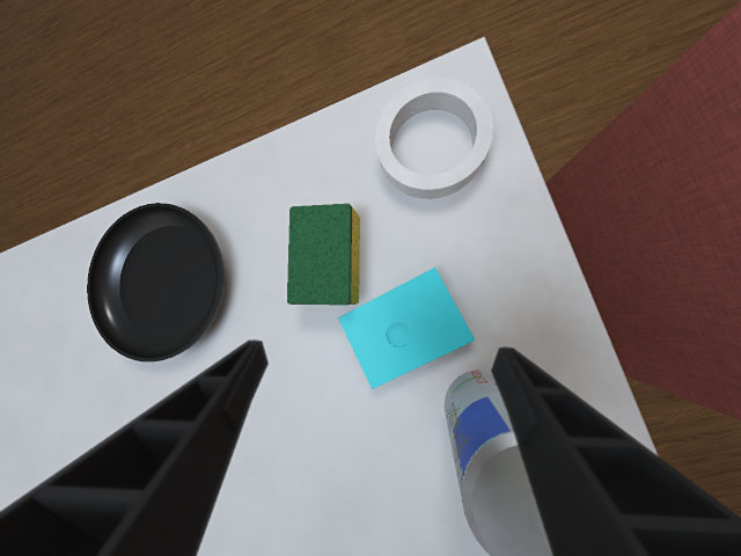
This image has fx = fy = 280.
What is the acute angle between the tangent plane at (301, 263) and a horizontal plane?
0 deg
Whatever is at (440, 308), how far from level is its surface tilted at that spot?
0 deg
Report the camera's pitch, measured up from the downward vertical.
11 deg
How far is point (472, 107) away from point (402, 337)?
21.0 cm
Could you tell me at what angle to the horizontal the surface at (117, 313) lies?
29 deg
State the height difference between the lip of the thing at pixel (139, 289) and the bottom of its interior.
1.8 cm
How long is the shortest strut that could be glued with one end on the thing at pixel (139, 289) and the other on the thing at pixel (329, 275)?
8.0 cm
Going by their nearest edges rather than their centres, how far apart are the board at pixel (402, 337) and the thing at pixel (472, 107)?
6.7 cm
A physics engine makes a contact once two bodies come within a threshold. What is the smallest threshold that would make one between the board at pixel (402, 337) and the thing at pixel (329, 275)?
0.4 cm
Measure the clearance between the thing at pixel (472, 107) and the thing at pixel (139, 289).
18.3 cm
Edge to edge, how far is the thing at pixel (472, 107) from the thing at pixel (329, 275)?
4.5 cm
